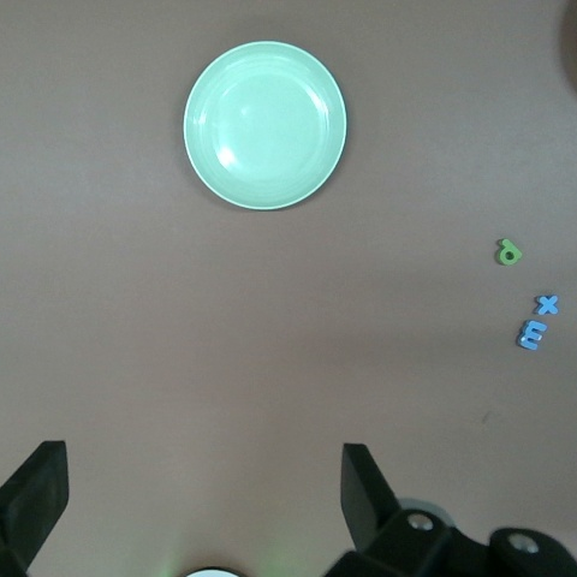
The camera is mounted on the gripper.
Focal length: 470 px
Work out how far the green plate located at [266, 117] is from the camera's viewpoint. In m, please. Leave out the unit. 0.591
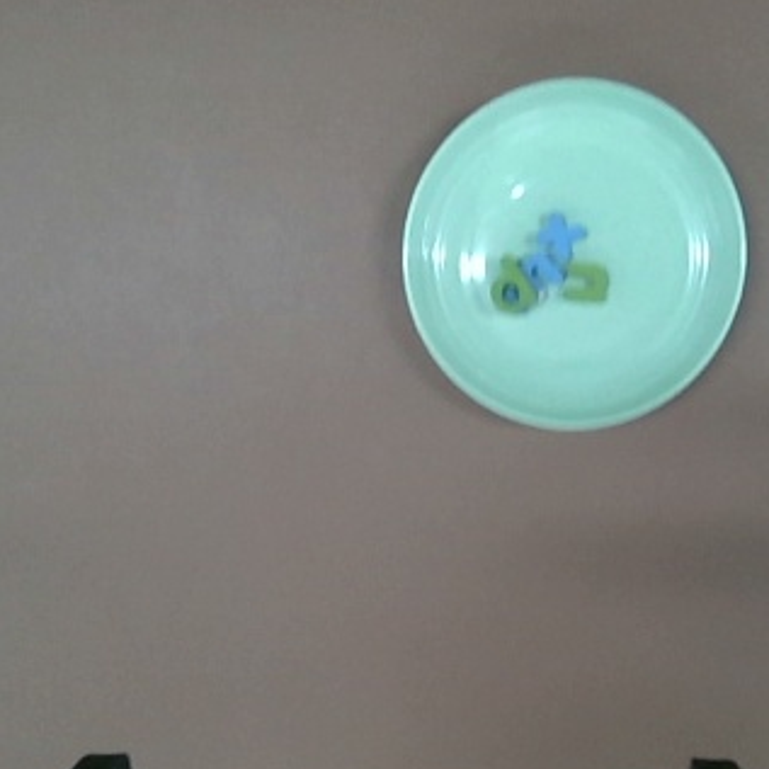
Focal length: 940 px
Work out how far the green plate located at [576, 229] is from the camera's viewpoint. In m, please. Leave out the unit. 0.566
